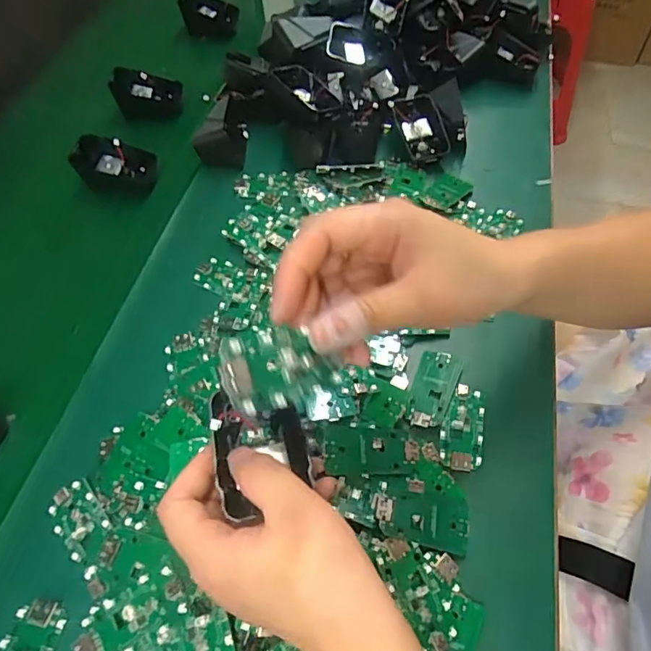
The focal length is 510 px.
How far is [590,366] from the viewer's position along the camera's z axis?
493 mm

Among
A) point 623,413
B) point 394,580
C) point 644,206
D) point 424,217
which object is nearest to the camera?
point 424,217

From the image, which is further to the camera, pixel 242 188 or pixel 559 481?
pixel 242 188

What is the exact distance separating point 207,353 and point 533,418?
0.816 ft

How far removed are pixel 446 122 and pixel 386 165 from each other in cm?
7.7

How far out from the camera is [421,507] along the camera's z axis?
309 mm

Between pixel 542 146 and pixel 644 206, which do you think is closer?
pixel 542 146

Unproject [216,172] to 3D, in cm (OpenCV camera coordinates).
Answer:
(-10.4, -14.9, 51.6)

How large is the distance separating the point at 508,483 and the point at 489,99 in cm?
42.7

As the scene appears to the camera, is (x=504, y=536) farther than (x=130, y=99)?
No

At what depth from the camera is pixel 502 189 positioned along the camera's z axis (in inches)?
19.11

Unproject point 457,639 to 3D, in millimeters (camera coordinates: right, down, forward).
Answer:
(75, 178, 274)

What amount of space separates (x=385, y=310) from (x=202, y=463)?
0.120m

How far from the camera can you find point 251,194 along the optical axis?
49.6cm

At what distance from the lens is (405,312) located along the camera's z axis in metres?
0.232

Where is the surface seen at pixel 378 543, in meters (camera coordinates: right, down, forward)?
(0.033, 0.132, 0.299)

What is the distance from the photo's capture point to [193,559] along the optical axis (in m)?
0.219

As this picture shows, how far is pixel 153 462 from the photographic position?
0.321 metres

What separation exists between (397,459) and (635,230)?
0.219 m

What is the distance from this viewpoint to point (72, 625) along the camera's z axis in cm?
30.3

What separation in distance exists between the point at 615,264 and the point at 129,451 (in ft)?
1.094

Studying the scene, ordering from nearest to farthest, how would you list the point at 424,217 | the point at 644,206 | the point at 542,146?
the point at 424,217
the point at 542,146
the point at 644,206

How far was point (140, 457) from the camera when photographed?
0.327 m
